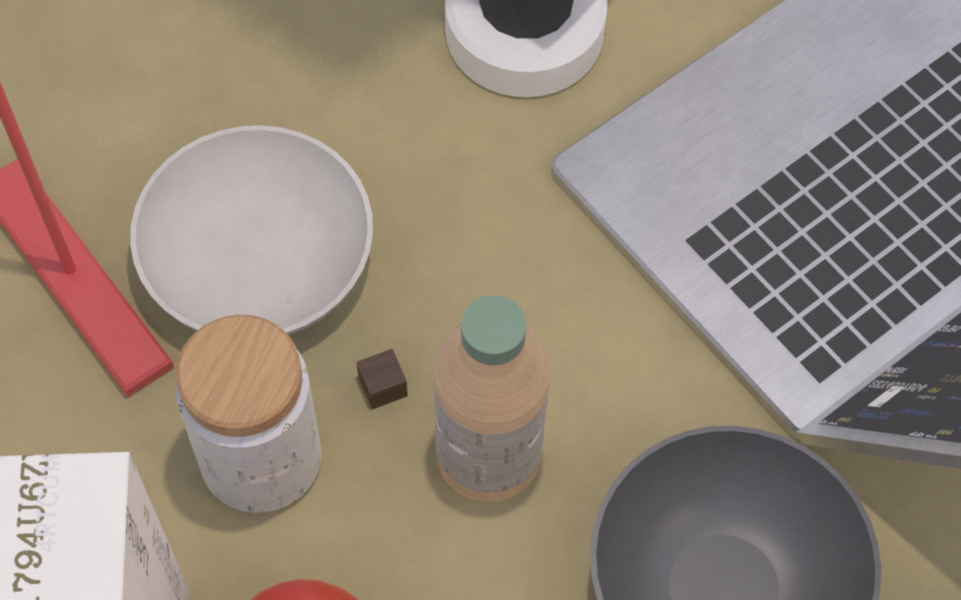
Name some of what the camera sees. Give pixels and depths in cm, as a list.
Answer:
- jar [248,412]: 88.3 cm
- bottle [490,401]: 88.2 cm

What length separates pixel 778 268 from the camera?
103.9cm

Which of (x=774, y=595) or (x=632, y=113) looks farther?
(x=632, y=113)

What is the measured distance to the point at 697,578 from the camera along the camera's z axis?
3.180ft

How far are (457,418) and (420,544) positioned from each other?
109 millimetres

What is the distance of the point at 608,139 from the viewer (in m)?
1.076

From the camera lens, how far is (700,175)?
1066 mm

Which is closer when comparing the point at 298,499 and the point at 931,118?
the point at 298,499

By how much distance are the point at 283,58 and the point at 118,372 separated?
22.4 cm

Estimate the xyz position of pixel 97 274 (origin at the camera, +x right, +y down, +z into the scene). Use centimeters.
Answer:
(-21.3, -1.4, 103.5)

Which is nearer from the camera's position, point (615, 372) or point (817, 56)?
point (615, 372)

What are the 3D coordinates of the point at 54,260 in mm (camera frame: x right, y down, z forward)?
(-237, -22, 1038)

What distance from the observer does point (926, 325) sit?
102.6 centimetres

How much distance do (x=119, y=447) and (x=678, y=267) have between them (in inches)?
12.66

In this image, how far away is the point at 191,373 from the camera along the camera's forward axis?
0.892 meters

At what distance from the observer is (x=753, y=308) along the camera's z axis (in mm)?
1030

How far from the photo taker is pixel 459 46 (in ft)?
3.562

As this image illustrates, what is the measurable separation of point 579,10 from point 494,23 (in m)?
0.051
